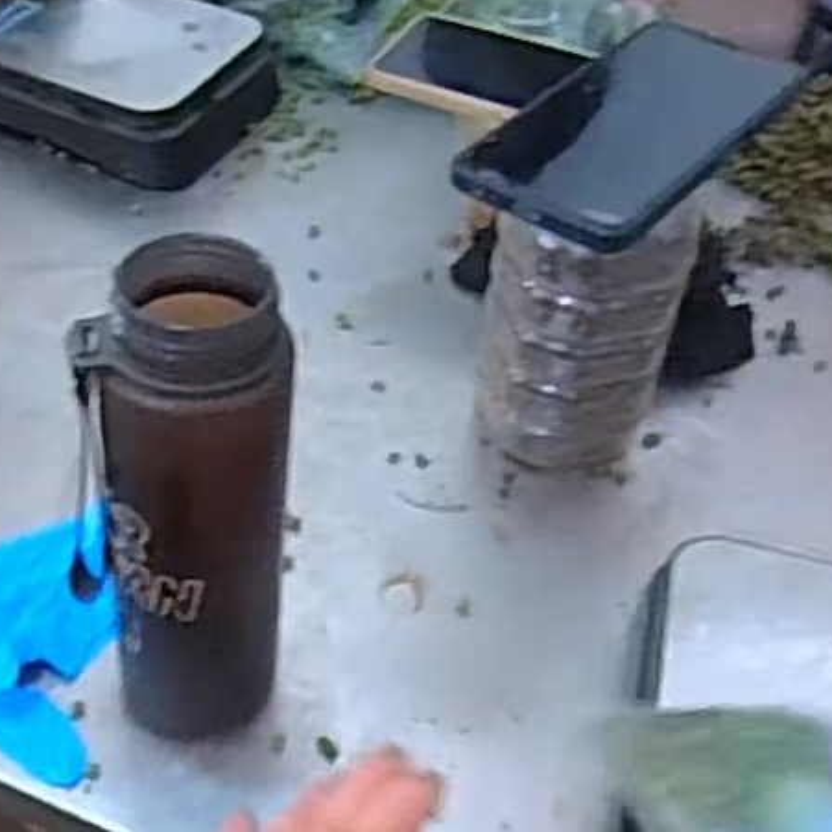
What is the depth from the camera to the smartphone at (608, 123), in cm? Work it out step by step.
Opposite edges: (452, 181), (806, 69)
Actual span across the line of sight ≈ 15.0 cm
Span in the image = √((806 − 452)² + (181 − 69)²) = 371 px
Focal length ≈ 1240 px
Depth = focal length × actual span / span in the image = 1240 × 15.0 / 371 = 50.1 cm
